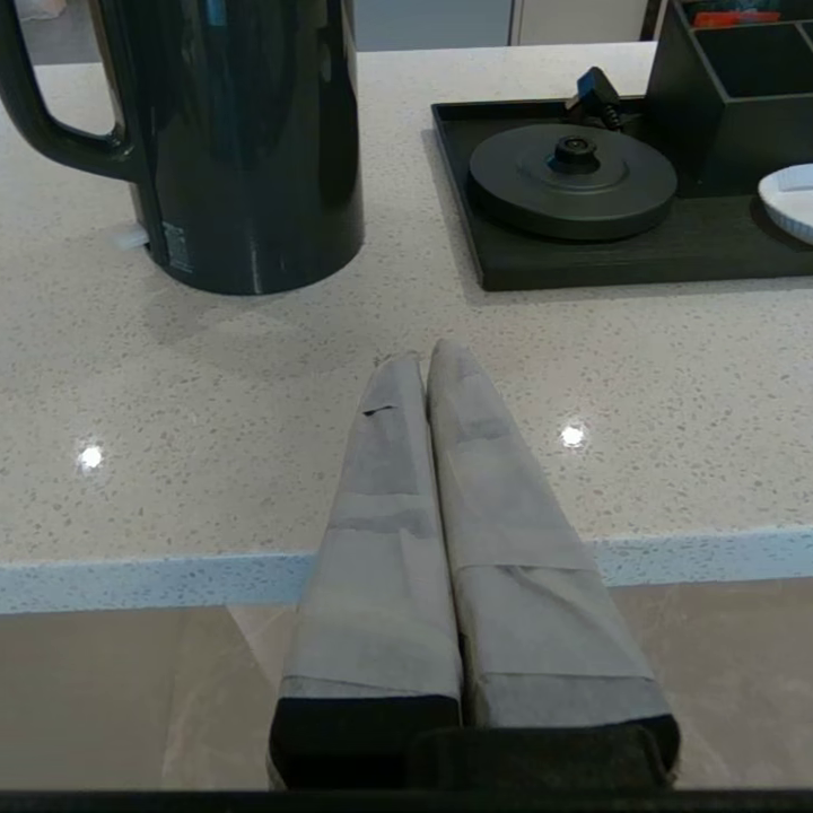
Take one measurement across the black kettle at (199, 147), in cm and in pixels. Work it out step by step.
Real span: about 17.7 cm
Opposite edges: (32, 147), (358, 147)
Span in pixels = 358 - 32 = 326 px
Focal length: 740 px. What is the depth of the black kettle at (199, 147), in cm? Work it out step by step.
Depth = focal length * real span / span in pixels = 740 * 17.7 / 326 = 40.2 cm
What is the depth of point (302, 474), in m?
0.344
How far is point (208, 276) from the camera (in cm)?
44.1
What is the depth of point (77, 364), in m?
0.407
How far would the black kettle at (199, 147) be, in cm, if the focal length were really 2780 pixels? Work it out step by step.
Depth = focal length * real span / span in pixels = 2780 * 17.7 / 326 = 150.9 cm
